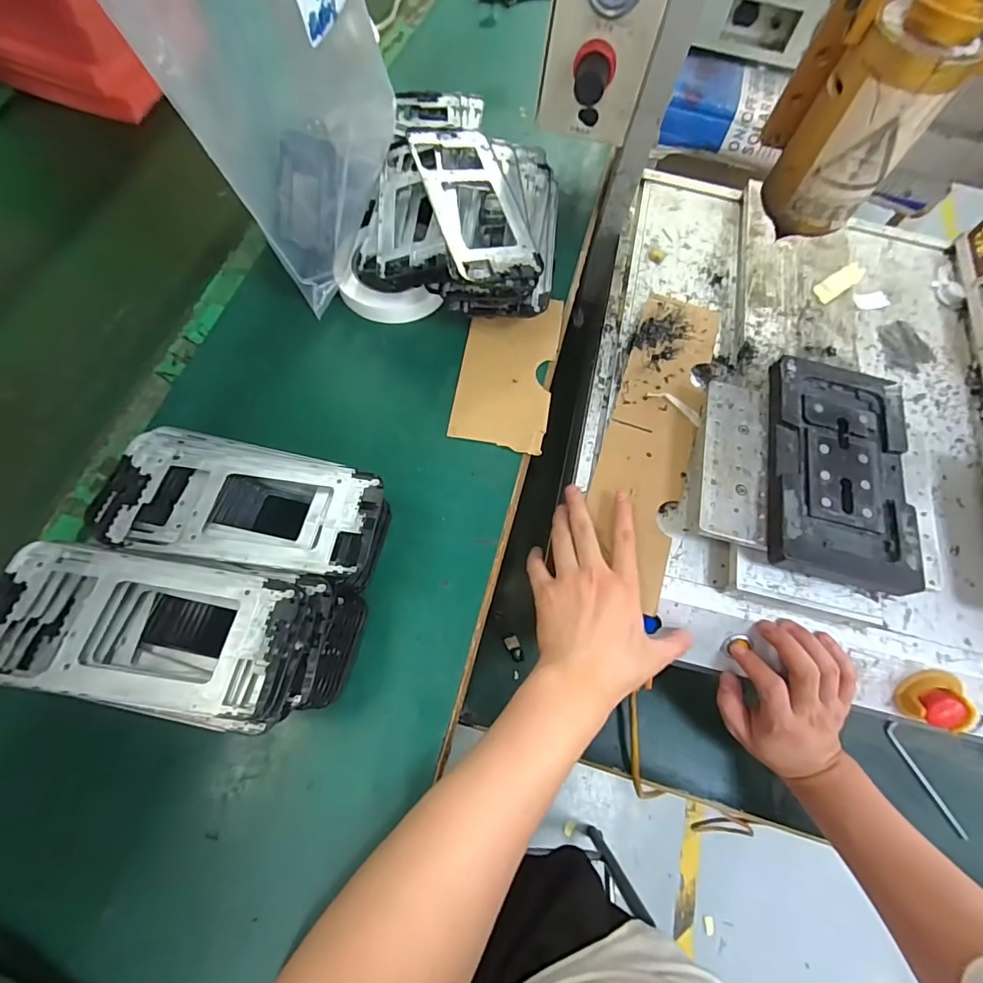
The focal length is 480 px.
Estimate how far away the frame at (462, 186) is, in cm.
40.2
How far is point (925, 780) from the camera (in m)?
0.467
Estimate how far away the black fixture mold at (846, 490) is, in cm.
40.7
